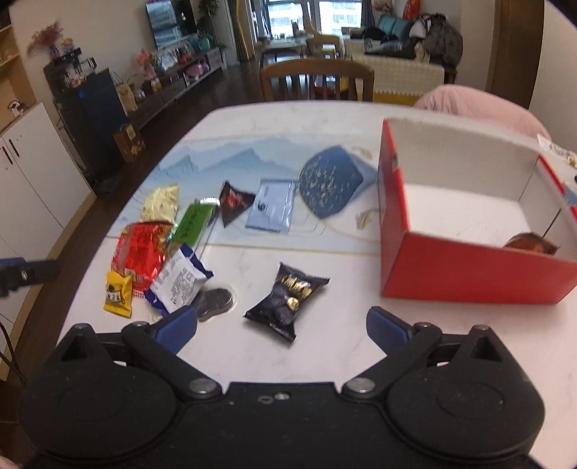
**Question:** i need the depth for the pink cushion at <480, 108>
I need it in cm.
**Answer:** 60.8 centimeters

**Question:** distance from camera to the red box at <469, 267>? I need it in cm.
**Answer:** 20.2 centimeters

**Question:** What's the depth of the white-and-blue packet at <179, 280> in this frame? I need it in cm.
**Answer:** 28.1 centimeters

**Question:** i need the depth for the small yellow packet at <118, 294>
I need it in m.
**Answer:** 0.286 meters

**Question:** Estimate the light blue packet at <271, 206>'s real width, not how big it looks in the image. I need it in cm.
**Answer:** 5.4 centimeters

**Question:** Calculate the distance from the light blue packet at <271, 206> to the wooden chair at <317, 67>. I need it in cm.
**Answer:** 83.4 centimeters

